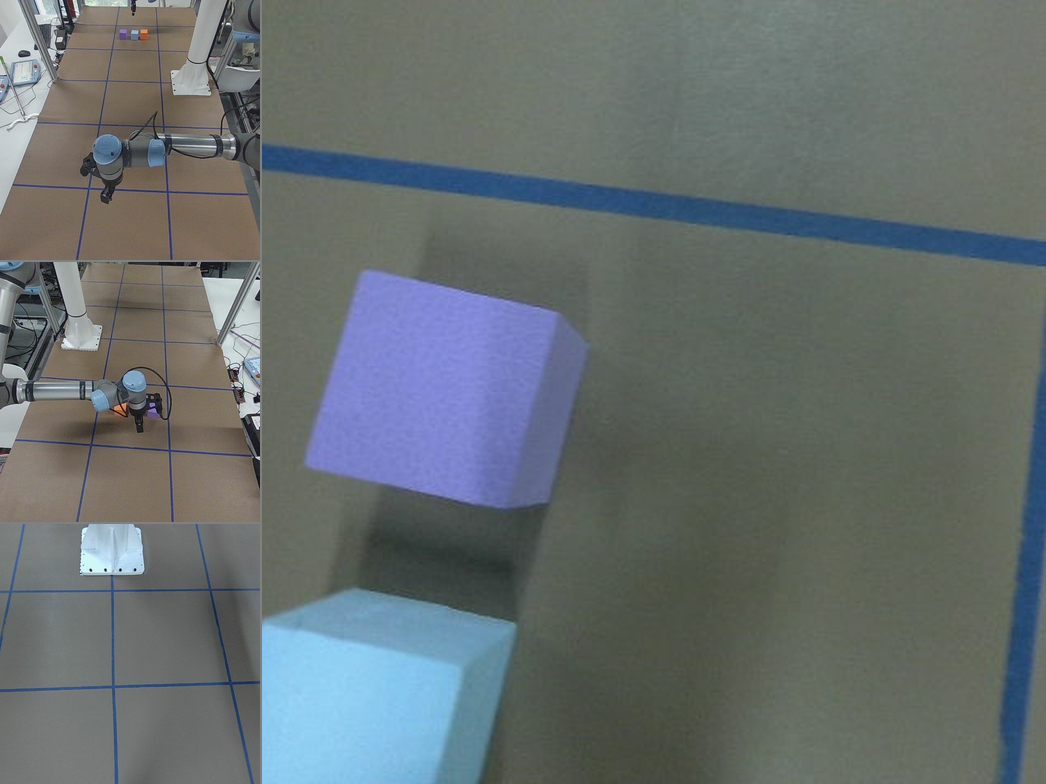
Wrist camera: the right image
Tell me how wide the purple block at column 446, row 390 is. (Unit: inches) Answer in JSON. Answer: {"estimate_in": 2.9}
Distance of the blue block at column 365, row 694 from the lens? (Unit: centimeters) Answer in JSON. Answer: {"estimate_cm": 21.2}
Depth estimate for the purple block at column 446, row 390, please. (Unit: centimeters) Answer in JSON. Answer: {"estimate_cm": 22.0}
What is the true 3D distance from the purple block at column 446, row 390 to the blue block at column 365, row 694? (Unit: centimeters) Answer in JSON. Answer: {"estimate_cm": 8.8}
